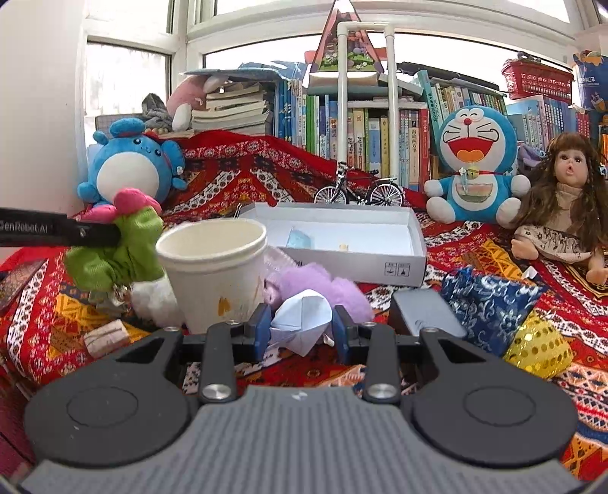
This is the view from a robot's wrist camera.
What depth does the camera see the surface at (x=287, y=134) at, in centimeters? 60.2 cm
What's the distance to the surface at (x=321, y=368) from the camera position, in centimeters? 19.0 cm
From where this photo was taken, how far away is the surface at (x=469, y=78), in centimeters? 52.1 cm
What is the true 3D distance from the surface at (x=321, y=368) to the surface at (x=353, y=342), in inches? 4.4 in
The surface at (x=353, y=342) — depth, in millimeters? 92 mm
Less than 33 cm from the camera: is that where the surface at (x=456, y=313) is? Yes
